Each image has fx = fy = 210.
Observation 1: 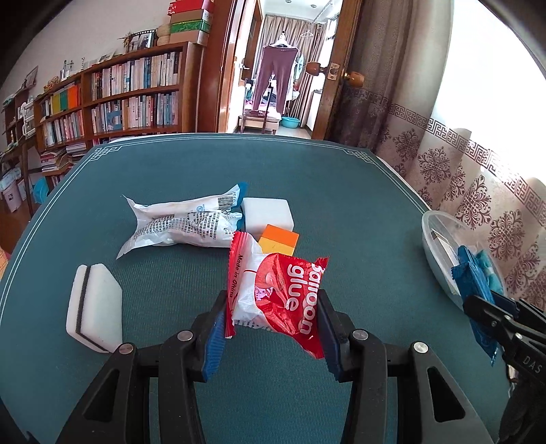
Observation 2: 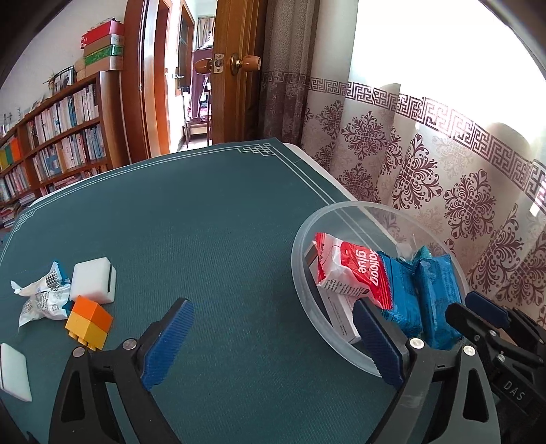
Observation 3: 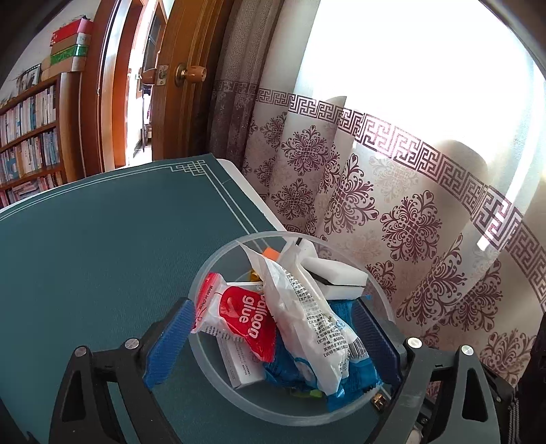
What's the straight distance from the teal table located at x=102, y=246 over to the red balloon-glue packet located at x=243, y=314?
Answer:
approx. 232 millimetres
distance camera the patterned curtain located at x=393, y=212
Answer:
approx. 310 millimetres
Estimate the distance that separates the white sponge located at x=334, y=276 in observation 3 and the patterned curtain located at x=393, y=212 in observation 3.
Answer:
approx. 213 millimetres
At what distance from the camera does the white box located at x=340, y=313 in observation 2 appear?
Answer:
approx. 154 millimetres
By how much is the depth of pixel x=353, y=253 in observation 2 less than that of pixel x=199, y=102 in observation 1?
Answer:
879 millimetres
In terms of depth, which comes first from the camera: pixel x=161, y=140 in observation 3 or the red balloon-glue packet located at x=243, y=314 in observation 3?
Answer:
the red balloon-glue packet located at x=243, y=314 in observation 3
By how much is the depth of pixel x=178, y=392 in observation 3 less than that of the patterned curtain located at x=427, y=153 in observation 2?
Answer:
113 millimetres
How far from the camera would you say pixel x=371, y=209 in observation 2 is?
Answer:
approx. 266 millimetres
